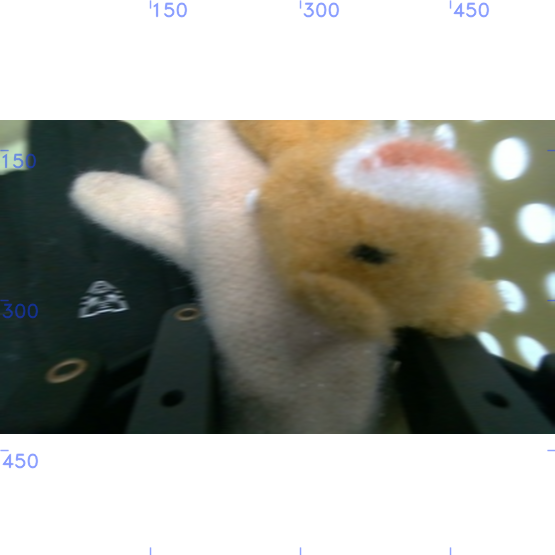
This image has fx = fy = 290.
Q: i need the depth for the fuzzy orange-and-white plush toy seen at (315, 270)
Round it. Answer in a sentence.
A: From the lens, the fuzzy orange-and-white plush toy seen at (315, 270) is about 6cm away.
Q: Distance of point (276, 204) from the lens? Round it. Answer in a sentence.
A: The distance between the lens and point (276, 204) is 7cm.
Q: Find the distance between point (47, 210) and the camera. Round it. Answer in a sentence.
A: The camera sees point (47, 210) at a depth of 11cm.
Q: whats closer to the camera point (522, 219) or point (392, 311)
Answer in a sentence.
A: Between point (522, 219) and point (392, 311), the one closer to the camera is point (392, 311).
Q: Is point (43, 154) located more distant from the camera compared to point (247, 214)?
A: yep
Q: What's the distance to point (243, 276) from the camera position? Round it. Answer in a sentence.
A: The distance from the camera to point (243, 276) comes out to 7cm.
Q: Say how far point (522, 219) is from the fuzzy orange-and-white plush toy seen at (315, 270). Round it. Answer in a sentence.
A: A string stretched from point (522, 219) to the fuzzy orange-and-white plush toy seen at (315, 270) would measure 12cm.
